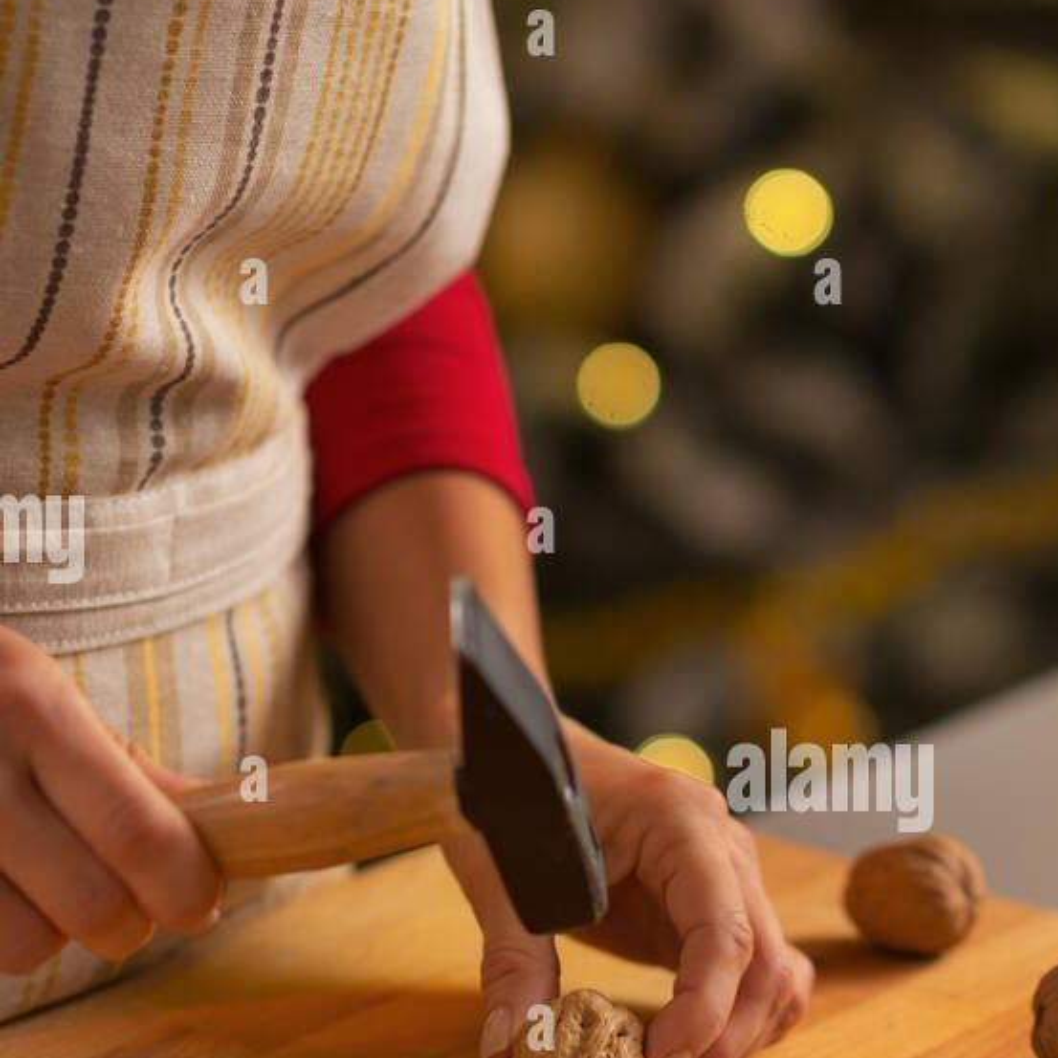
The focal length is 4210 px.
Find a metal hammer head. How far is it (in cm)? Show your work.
Pixel: (523, 779)
Opposite edges: (458, 576), (567, 925)
Size in the image = sqrt((567 - 458)^2 + (925 - 576)^2) = 366 px
Actual size ≈ 9.4 cm
Distance = focal length * actual size / size in the image = 4210 * 9.4 / 366 = 108.1 cm
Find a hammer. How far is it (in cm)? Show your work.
Pixel: (435, 794)
Opposite edges: (190, 815), (578, 779)
Size in the image = sqrt((578 - 190)^2 + (815 - 779)^2) = 390 px
Actual size ≈ 10.2 cm
Distance = focal length * actual size / size in the image = 4210 * 10.2 / 390 = 110.1 cm
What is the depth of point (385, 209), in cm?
124.4
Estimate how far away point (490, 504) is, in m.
1.39
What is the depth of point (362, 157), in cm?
122.1
